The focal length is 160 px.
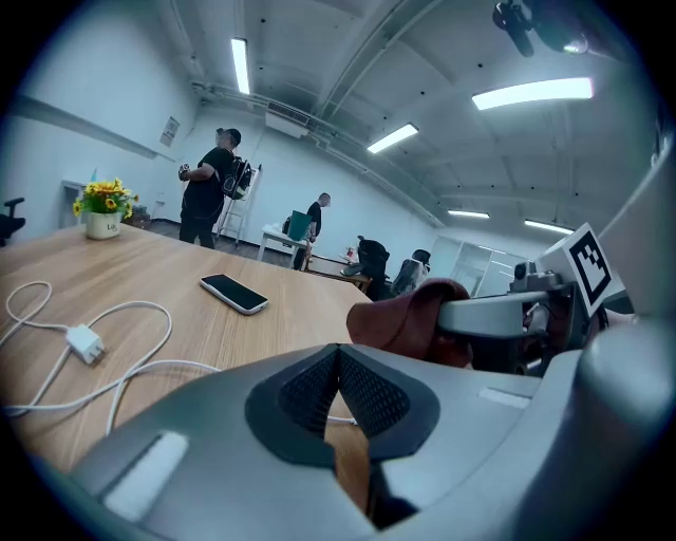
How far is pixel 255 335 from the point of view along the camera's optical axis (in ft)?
0.797

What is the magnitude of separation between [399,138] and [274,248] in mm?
3487

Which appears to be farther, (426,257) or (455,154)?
(455,154)

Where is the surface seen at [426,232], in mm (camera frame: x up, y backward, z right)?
(1237, -5303, 3243)

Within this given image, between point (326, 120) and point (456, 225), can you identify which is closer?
point (326, 120)

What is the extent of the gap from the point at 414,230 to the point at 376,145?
10.880 feet

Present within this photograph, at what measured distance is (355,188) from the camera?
403.2cm

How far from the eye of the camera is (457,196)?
12.799 ft

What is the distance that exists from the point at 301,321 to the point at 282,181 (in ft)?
12.855

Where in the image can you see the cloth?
(407, 315)

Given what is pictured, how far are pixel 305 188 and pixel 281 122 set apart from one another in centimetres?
160.3

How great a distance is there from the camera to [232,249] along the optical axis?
9.281 ft

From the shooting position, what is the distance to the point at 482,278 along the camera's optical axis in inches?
146.29

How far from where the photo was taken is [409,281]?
2.204 m

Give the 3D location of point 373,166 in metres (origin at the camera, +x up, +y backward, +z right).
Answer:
(2.601, -3.675, 0.939)

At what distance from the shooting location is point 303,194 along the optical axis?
364.8 cm

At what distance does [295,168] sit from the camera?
11.171ft

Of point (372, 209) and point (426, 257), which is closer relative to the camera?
point (426, 257)
